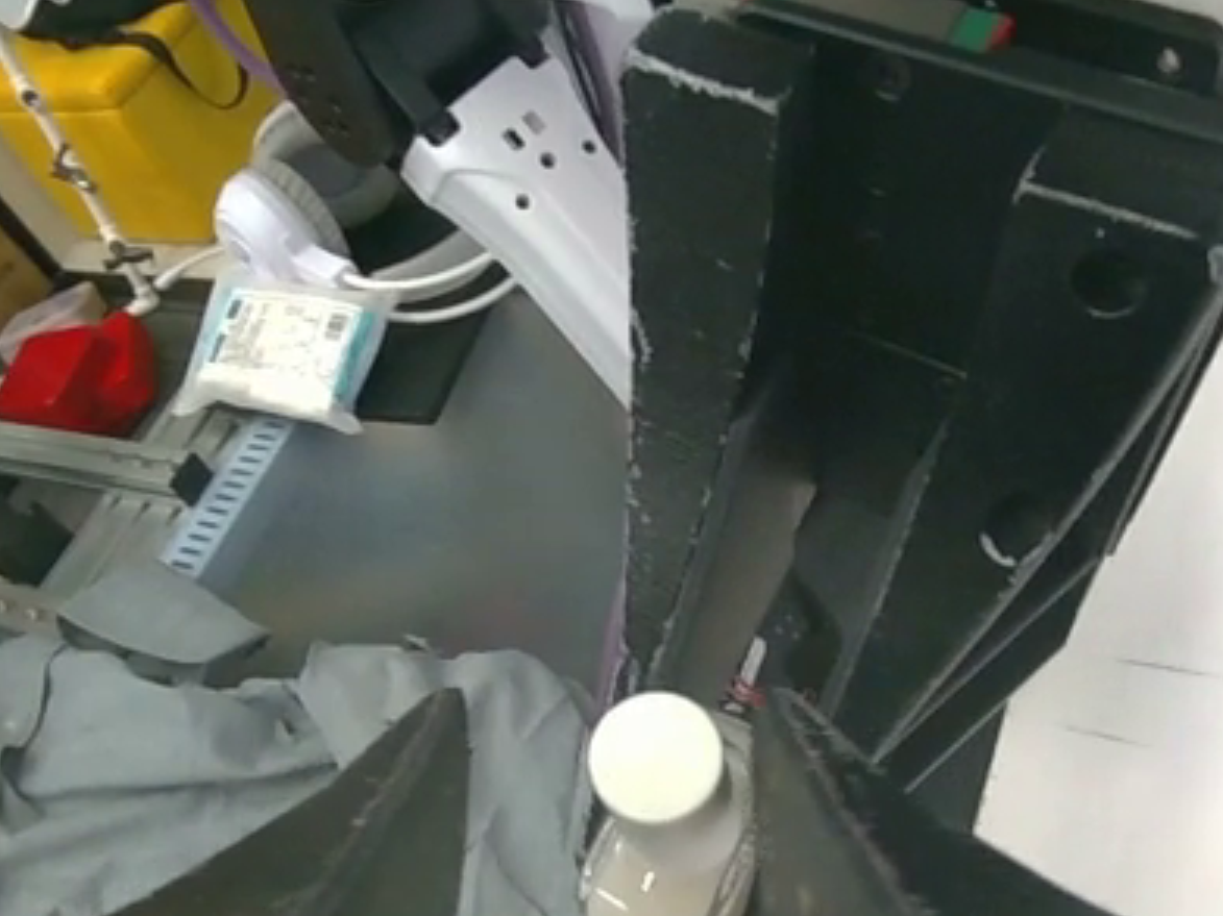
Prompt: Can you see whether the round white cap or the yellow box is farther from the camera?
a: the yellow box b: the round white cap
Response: a

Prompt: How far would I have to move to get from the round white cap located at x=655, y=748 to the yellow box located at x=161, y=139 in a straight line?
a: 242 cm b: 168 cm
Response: a

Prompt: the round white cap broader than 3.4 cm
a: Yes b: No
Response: b

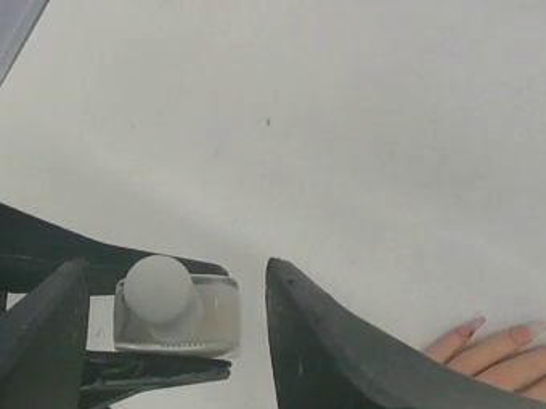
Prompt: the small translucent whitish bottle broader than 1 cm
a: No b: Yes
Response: b

